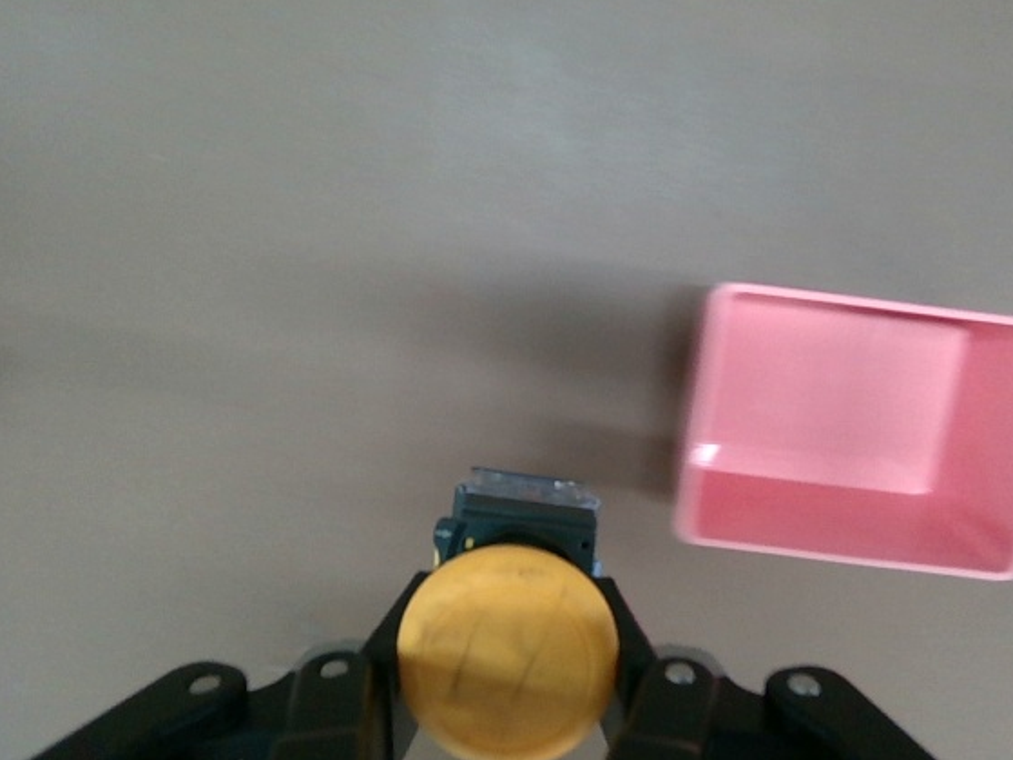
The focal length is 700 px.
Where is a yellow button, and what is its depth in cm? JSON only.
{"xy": [510, 653], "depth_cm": 11.8}
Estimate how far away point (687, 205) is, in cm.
33.1
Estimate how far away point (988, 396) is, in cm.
31.6
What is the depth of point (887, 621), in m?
0.371
